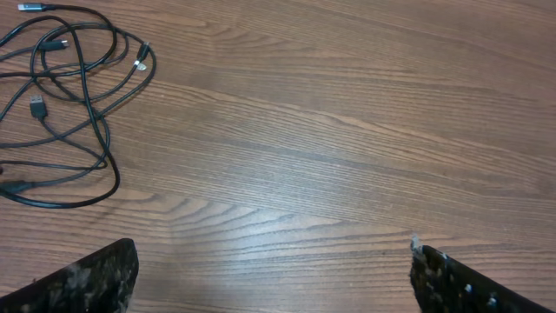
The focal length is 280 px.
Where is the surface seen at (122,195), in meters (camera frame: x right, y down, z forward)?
(-0.194, 0.047, 0.349)

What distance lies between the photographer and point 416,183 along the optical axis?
43.6cm

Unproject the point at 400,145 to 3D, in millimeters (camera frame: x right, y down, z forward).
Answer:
(194, -18, 452)

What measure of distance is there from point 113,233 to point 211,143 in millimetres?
162

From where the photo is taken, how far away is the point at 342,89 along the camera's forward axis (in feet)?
1.519

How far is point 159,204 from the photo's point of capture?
354 millimetres

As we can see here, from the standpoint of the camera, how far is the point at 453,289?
7.5 centimetres

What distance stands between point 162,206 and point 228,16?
319mm

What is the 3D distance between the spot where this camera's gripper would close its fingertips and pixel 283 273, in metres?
0.286

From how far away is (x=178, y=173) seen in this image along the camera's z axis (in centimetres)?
37.1

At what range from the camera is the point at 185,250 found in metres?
0.344

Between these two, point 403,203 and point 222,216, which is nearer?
point 222,216

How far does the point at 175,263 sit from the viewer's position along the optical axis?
0.338m

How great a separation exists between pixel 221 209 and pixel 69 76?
0.907 ft

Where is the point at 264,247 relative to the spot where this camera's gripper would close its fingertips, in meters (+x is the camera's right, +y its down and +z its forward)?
(-0.018, 0.082, 0.268)

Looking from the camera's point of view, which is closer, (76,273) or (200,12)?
(76,273)

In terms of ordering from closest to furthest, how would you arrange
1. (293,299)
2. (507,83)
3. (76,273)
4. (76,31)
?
1. (76,273)
2. (293,299)
3. (76,31)
4. (507,83)

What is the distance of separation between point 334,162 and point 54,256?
1.203 feet

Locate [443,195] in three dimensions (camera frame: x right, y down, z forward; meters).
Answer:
(0.258, 0.060, 0.440)

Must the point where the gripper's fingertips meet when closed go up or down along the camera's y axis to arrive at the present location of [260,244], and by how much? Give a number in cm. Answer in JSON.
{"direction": "down", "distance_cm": 7.9}

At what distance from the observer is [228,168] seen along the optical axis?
0.386 metres

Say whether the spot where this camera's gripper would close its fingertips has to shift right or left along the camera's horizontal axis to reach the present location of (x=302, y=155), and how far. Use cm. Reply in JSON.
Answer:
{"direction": "right", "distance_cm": 3.6}

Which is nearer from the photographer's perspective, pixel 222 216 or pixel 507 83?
pixel 222 216

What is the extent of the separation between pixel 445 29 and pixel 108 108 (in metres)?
0.619

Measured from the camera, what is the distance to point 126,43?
0.412m

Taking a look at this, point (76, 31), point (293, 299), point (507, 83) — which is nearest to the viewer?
point (293, 299)

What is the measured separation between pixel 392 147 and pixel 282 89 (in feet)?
0.644
